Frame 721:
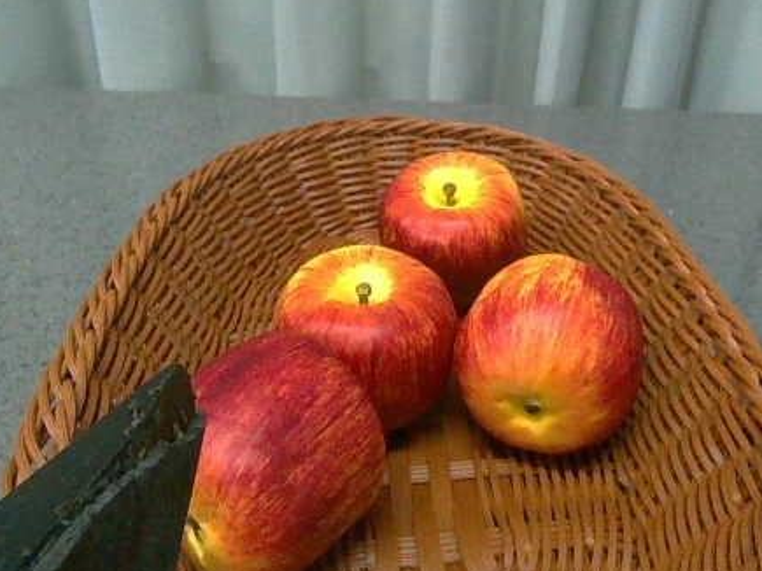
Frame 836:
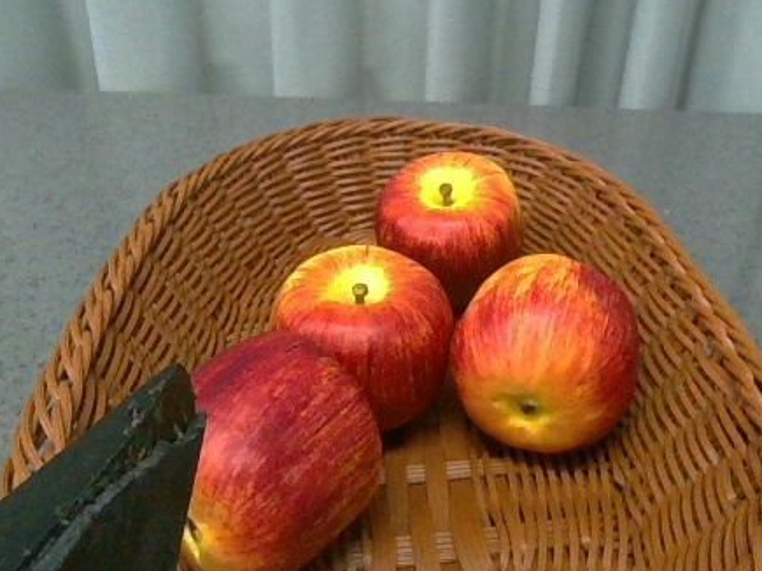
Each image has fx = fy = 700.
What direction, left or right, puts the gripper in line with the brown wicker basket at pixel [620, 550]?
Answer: Right
